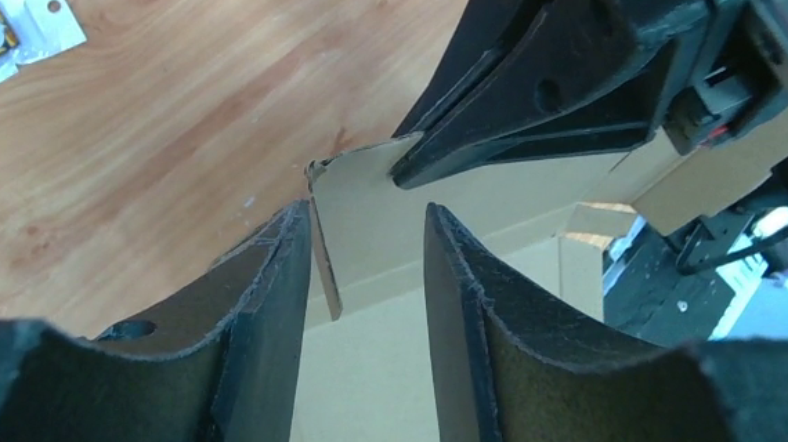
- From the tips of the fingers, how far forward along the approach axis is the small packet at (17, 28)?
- That'd be 0.193 meters.
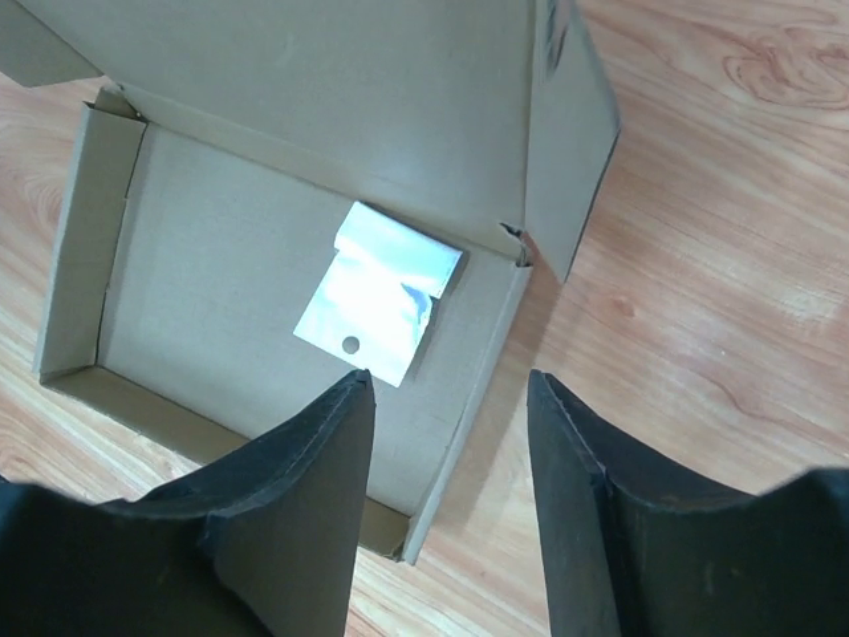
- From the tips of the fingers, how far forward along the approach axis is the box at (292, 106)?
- That'd be 0.094 meters.
